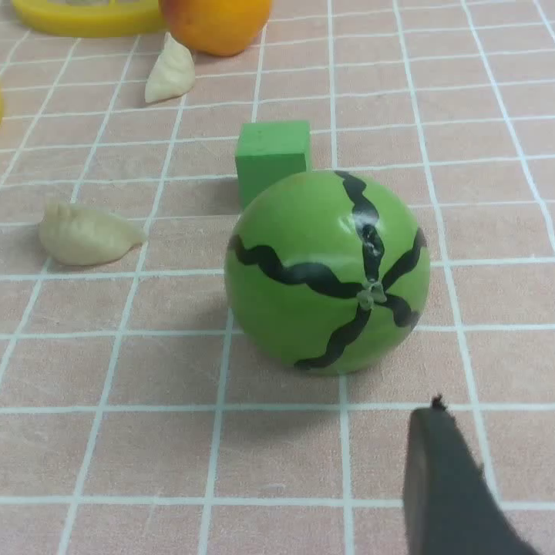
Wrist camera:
Sorting objects by depth in ascending order, with depth measured from the camera, which comes last, the cream dumpling or the toy watermelon? Answer: The cream dumpling.
Numbering them 1 and 2 from the left in this photo, which gets number 1, the cream dumpling or the toy watermelon? Answer: The cream dumpling.
Which way should I push the cream dumpling to get it farther from the toy watermelon: right or left, from the camera's view? Answer: Left.
Pulled directly away from the camera, would the cream dumpling lead the way ahead of the toy watermelon? Answer: Yes.
